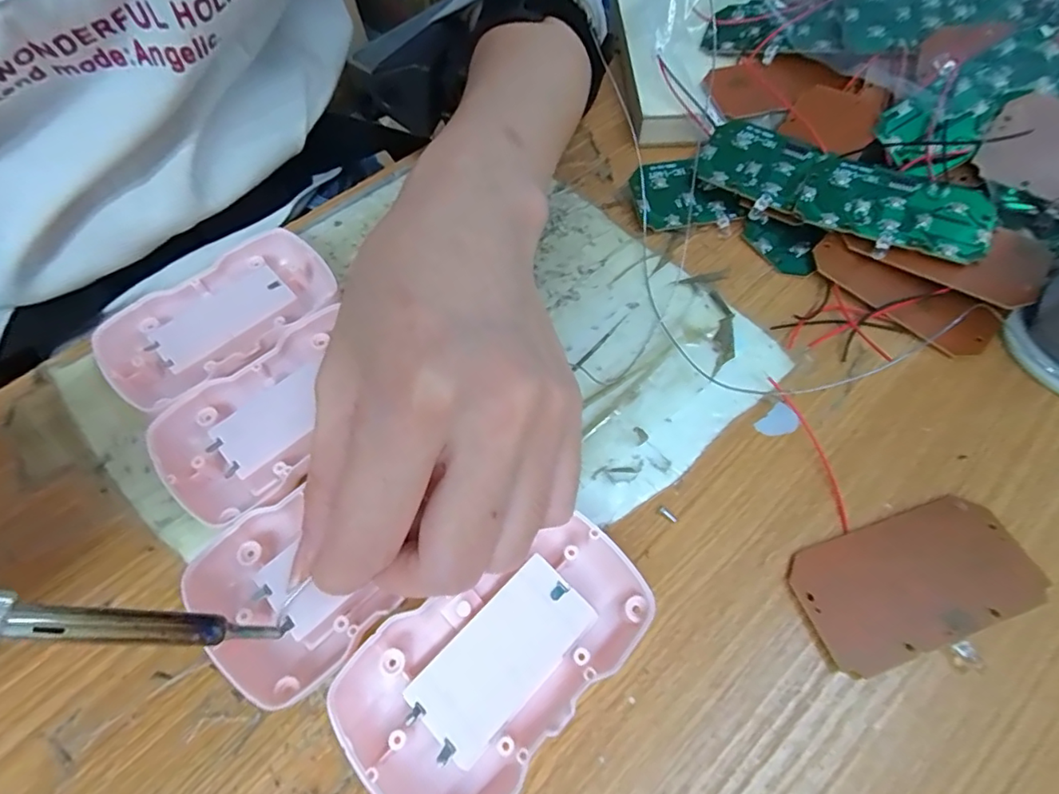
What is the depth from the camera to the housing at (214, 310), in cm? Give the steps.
Edge pixels: (105, 377), (325, 262)
True span across the line of sight ≈ 10.1 cm
Apparent span = √((325 − 105)² + (377 − 262)²) = 248 px
Focal length ≈ 530 px
Depth = focal length × true span / apparent span = 530 × 10.1 / 248 = 21.6 cm
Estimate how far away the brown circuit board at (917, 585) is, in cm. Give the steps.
Edge pixels: (809, 622), (1014, 539)
True span across the line of sight ≈ 7.0 cm
Apparent span = √((1014 − 809)² + (622 − 539)²) = 221 px
Depth = focal length × true span / apparent span = 530 × 7.0 / 221 = 16.8 cm
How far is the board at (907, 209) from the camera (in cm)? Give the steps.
Edge pixels: (798, 187), (994, 233)
True span across the line of sight ≈ 8.5 cm
Apparent span = √((994 − 798)² + (233 − 187)²) = 201 px
Depth = focal length × true span / apparent span = 530 × 8.5 / 201 = 22.4 cm
